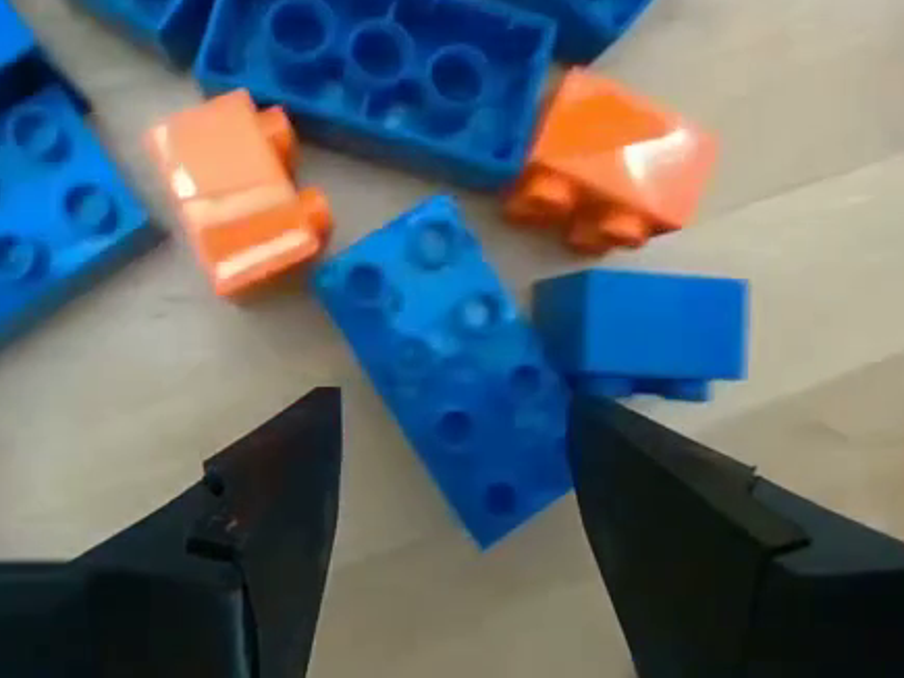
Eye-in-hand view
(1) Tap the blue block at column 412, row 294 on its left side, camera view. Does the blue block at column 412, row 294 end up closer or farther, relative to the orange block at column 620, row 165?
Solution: closer
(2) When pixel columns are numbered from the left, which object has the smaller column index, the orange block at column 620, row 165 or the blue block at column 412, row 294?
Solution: the blue block
